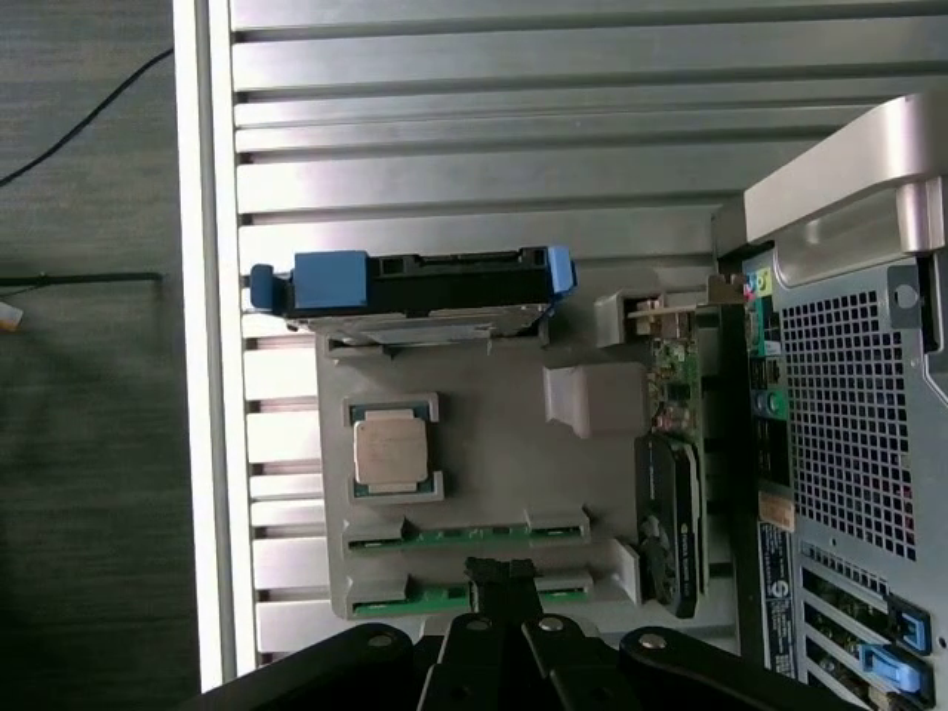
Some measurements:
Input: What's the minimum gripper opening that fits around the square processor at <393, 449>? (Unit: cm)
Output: 4.4
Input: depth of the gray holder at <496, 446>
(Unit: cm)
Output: 36.2
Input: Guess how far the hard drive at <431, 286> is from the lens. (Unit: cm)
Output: 21.6
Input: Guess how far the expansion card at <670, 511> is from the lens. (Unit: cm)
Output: 29.5
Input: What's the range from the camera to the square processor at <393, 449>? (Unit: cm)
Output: 34.8
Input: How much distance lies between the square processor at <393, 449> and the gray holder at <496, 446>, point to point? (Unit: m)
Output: 0.064
